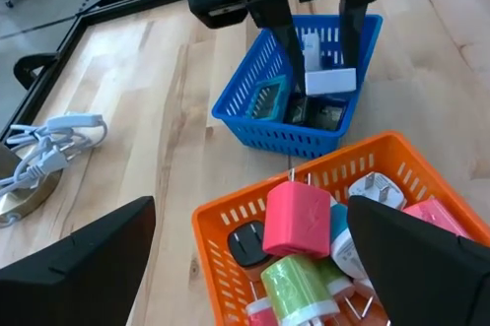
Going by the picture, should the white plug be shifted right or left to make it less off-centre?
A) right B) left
B)

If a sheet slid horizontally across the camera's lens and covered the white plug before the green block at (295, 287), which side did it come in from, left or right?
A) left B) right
B)

